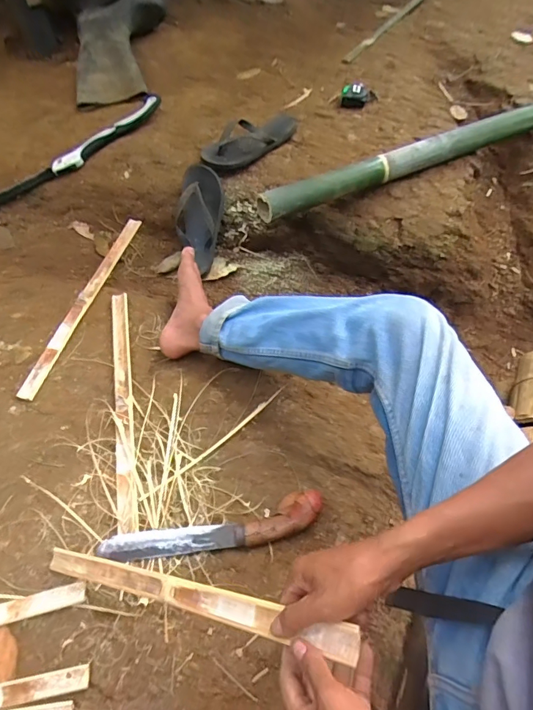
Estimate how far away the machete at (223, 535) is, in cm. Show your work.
Endpoints: (97, 556), (322, 502)
Physical size ~ 35.3 cm
Size in pixels = sqrt((322 - 97)**2 + (556 - 502)**2) = 231 px
Focal length ~ 430 px
Depth = focal length * physical size / size in pixels = 430 * 35.3 / 231 = 65.7 cm
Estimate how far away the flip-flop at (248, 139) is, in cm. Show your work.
Endpoints: (205, 164), (287, 114)
Physical size ~ 24.5 cm
Size in pixels = sqrt((287 - 205)**2 + (164 - 114)**2) = 96 px
Depth = focal length * physical size / size in pixels = 430 * 24.5 / 96 = 109.7 cm
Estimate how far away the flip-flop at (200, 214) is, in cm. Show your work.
Endpoints: (218, 177), (200, 273)
Physical size ~ 23.7 cm
Size in pixels = sqrt((218 - 200)**2 + (273 - 177)**2) = 98 px
Depth = focal length * physical size / size in pixels = 430 * 23.7 / 98 = 104.0 cm
